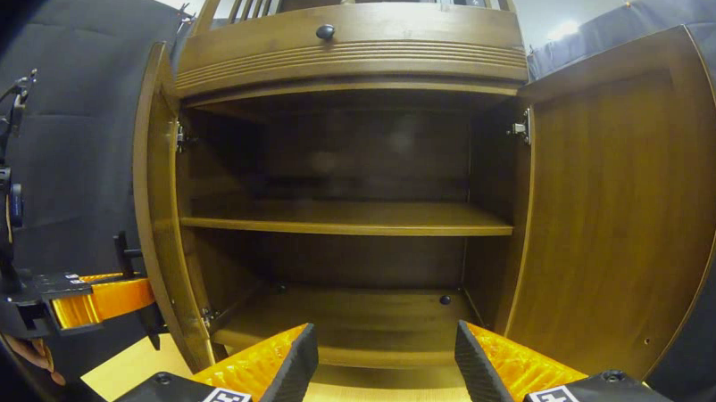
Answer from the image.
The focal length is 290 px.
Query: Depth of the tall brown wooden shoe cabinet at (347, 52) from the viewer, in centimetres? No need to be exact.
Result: 34 cm.
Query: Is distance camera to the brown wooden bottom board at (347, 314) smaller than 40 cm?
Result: No.
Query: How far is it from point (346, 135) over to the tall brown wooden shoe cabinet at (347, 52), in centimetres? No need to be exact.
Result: 37 cm.
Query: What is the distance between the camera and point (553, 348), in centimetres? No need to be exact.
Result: 22 cm.
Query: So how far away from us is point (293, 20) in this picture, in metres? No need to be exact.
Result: 0.35 m.
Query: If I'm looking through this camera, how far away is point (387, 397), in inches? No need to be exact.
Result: 16 in.
